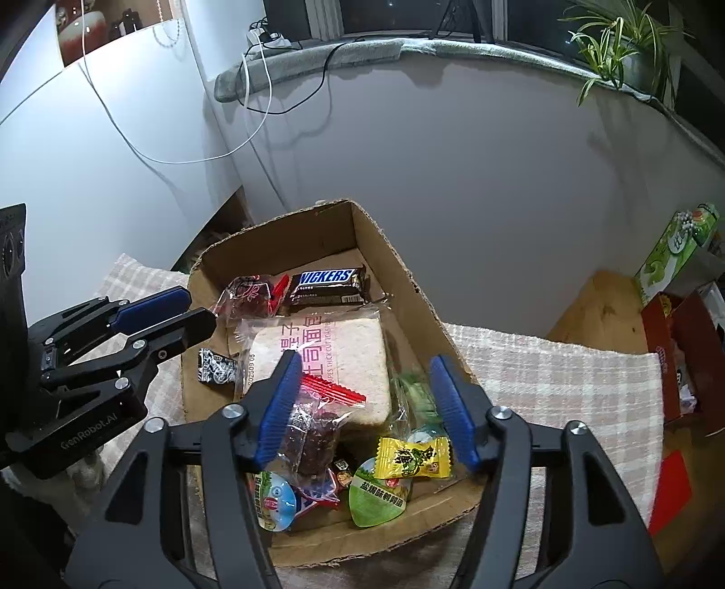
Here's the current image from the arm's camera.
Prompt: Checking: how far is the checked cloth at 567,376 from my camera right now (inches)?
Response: Somewhere near 7.1 in.

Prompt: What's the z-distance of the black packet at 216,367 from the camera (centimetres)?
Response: The camera is 18.5 cm from the black packet at 216,367.

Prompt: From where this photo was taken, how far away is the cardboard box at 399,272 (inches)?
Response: 7.9 in from the camera.

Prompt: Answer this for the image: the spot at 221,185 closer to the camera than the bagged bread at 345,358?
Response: no

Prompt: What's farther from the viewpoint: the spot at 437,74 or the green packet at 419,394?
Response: The spot at 437,74 sits farther back.

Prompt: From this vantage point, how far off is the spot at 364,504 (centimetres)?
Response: Looks like 12.8 cm.

